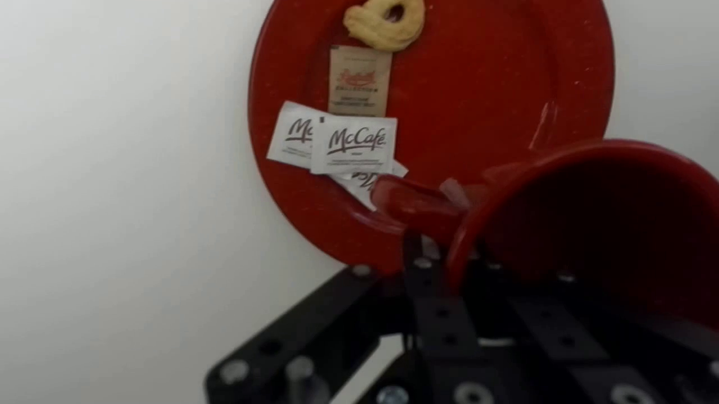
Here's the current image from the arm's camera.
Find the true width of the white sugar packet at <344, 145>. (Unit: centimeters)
4.2 centimetres.
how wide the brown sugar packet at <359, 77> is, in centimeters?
4.3 centimetres.
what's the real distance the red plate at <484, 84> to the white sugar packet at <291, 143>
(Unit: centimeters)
14.9 centimetres.
